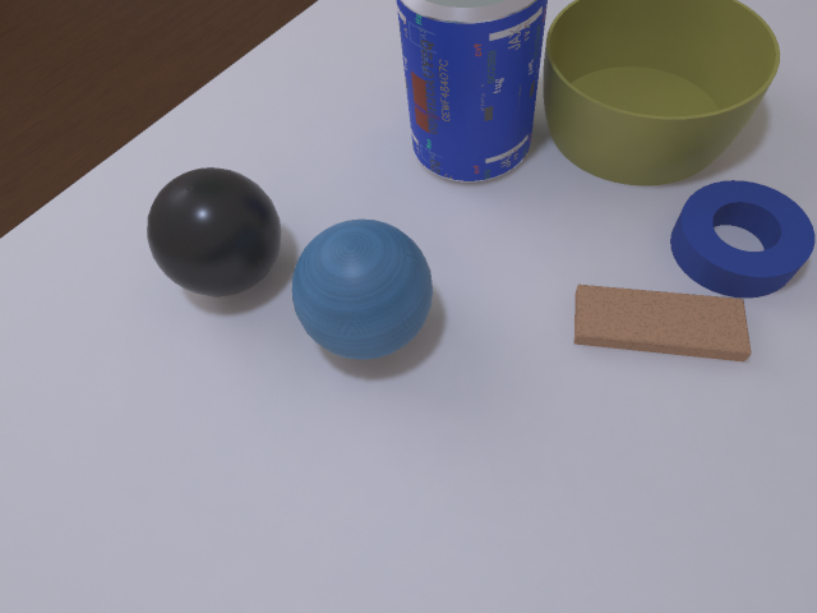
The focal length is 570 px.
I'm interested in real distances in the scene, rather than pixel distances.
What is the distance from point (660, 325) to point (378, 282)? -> ~13.9 centimeters
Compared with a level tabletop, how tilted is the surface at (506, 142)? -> ~90°
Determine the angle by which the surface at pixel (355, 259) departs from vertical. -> ~80°
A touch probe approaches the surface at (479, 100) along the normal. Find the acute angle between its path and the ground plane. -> ~0°
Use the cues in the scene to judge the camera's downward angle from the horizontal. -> ~58°
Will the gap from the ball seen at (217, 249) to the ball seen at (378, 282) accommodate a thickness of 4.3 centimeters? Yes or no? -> No
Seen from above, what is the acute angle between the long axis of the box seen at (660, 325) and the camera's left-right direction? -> ~10°
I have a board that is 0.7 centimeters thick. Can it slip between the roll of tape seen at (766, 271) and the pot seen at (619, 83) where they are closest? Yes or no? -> Yes
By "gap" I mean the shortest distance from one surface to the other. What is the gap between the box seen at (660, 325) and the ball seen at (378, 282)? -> ~7.2 centimeters
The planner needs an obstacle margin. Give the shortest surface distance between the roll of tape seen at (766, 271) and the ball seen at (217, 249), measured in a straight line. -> ~20.7 centimeters
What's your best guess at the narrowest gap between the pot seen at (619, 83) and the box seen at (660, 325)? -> ~7.4 centimeters
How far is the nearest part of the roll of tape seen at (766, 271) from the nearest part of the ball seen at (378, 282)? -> ~13.2 centimeters
